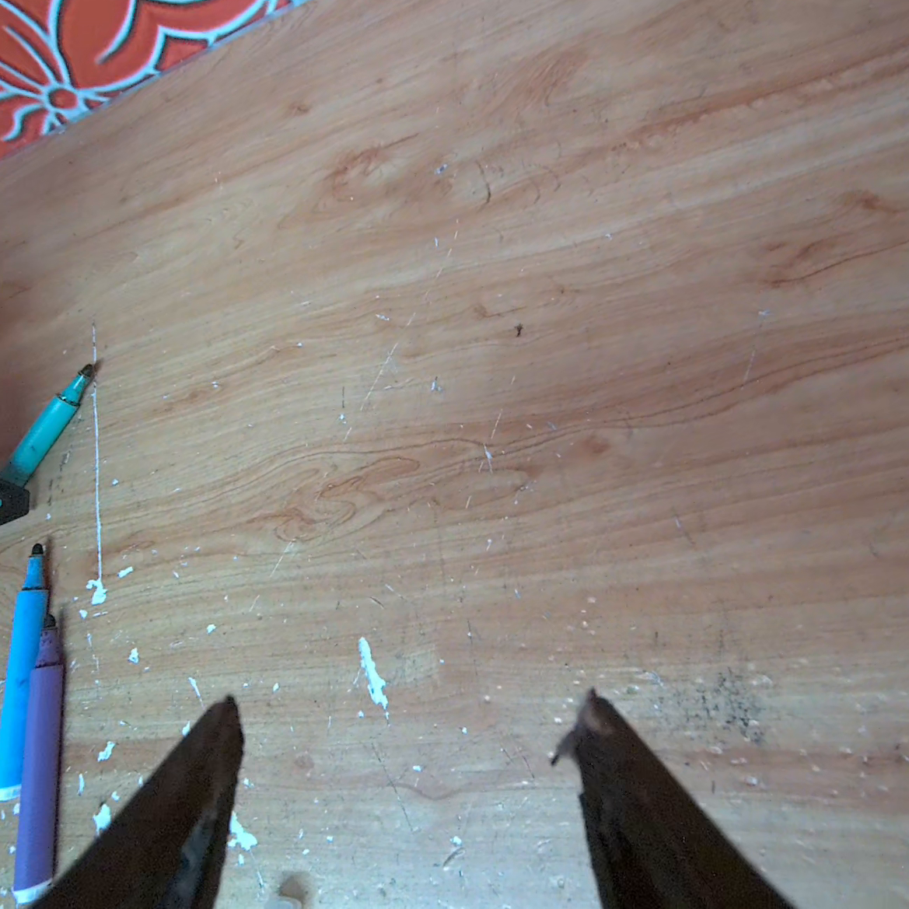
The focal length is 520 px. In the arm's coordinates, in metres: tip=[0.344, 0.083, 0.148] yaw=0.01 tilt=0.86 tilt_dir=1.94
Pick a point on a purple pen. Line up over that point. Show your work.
Purple pen: pixel (45, 693)
Going straight down, the gripper lands at: (525, 664)
Gap right in the picture: about -0.253 m
Gap up in the picture: about -0.019 m
Picture right, in the arm's axes = (cos(yaw), sin(yaw)) = (cos(0.01), sin(0.01)) = (1.000, 0.010)
Picture up, in the arm's axes = (-sin(yaw), cos(yaw)) = (-0.010, 1.000)
Move = gap right * picture right + gap up * picture up = -0.253 * (1.000, 0.010) + (-0.019) * (-0.010, 1.000) = (-0.253, -0.022) m
New position = tip + move = (0.344, 0.083) + (-0.253, -0.022) = (0.091, 0.061) m
Distance to move = sqrt((-0.253)^2 + (-0.022)^2) = 0.254 m
Lined up before moving (within 0.02 m)? 0.254 >= 0.02, so no
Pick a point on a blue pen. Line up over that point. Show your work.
Blue pen: pixel (29, 615)
Going straight down, the gripper lands at: (525, 664)
Gap right in the picture: about -0.271 m
Gap up in the picture: about 0.018 m
Picture right, in the arm's axes = (cos(yaw), sin(yaw)) = (cos(0.01), sin(0.01)) = (1.000, 0.010)
Picture up, in the arm's axes = (-sin(yaw), cos(yaw)) = (-0.010, 1.000)
Move = gap right * picture right + gap up * picture up = -0.271 * (1.000, 0.010) + 0.018 * (-0.010, 1.000) = (-0.271, 0.015) m
New position = tip + move = (0.344, 0.083) + (-0.271, 0.015) = (0.073, 0.098) m
Distance to move = sqrt((-0.271)^2 + 0.015^2) = 0.271 m
Lined up before moving (within 0.02 m)? 0.271 >= 0.02, so no
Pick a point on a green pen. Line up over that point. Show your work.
Green pen: pixel (34, 447)
Going straight down, the gripper lands at: (525, 664)
Gap right in the picture: about -0.300 m
Gap up in the picture: about 0.114 m
Picture right, in the arm's axes = (cos(yaw), sin(yaw)) = (cos(0.01), sin(0.01)) = (1.000, 0.010)
Picture up, in the arm's axes = (-sin(yaw), cos(yaw)) = (-0.010, 1.000)
Move = gap right * picture right + gap up * picture up = -0.300 * (1.000, 0.010) + 0.114 * (-0.010, 1.000) = (-0.301, 0.111) m
New position = tip + move = (0.344, 0.083) + (-0.301, 0.111) = (0.043, 0.194) m
Distance to move = sqrt((-0.301)^2 + 0.111^2) = 0.321 m
Lined up before moving (within 0.02 m)? 0.321 >= 0.02, so no
